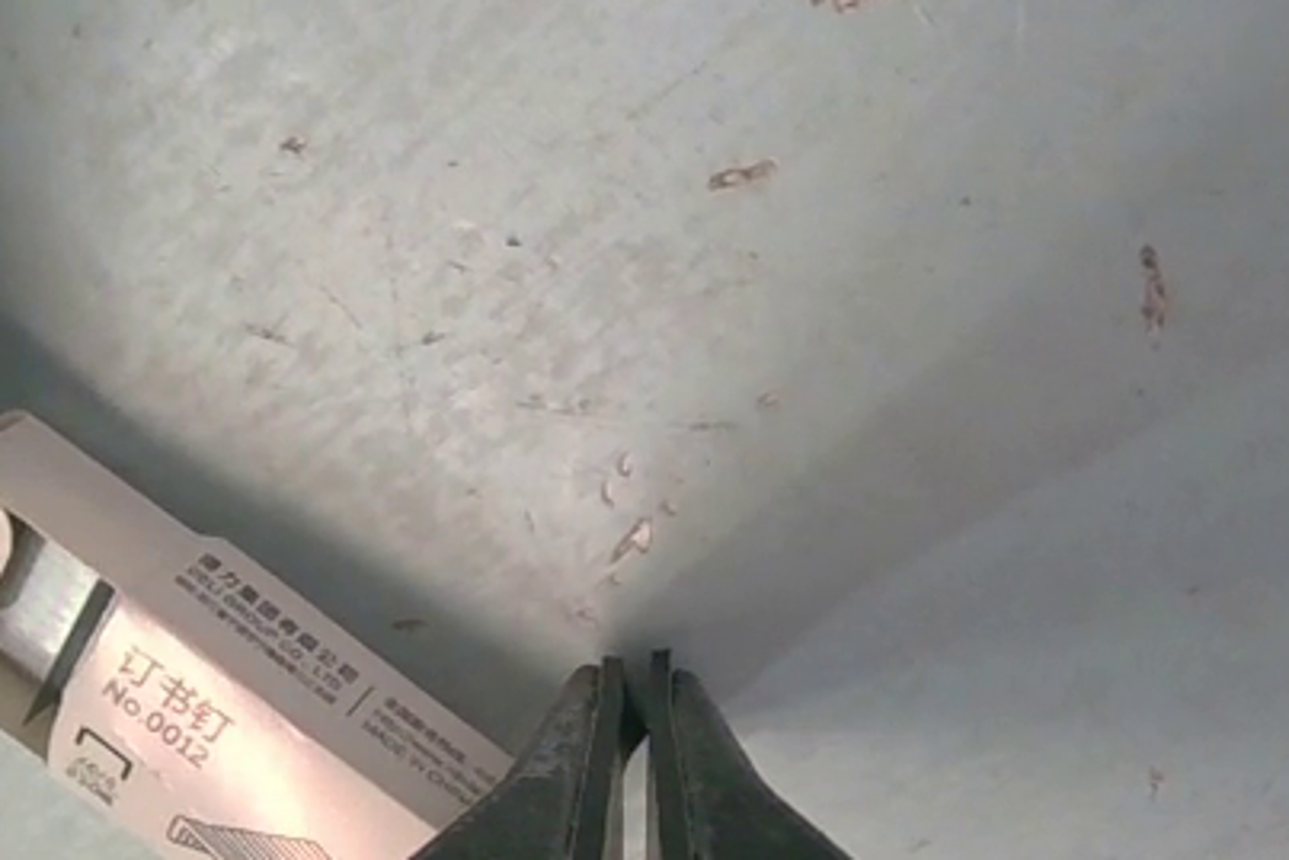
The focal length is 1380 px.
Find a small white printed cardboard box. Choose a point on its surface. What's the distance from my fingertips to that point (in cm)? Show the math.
Where the fingertips would meet: at (630, 691), depth ≈ 14.9 cm
Small white printed cardboard box: at (212, 711), depth ≈ 14.2 cm
Ahead = object depth − fingertip depth = 14.2 − 14.9 = -0.7 cm
Right of the fingertips ≈ -4.3 cm
Down from the fingertips ≈ 0.1 cm
Total distance = √(ahead² + right² + down²) = √((-0.7)² + (-4.3)² + 0.1²) = 4.4 cm
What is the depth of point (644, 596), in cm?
14.6
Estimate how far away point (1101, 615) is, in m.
0.136
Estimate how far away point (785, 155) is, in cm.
12.1
